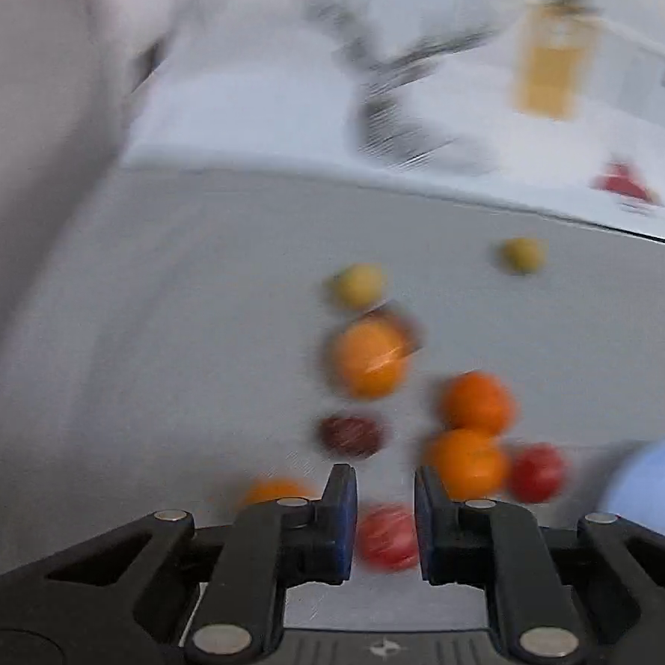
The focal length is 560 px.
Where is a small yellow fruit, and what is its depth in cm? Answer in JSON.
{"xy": [357, 287], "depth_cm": 31.5}
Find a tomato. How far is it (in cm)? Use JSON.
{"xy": [540, 473], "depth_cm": 27.8}
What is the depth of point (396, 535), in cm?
23.3
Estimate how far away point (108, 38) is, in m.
0.26
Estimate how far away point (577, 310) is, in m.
0.39
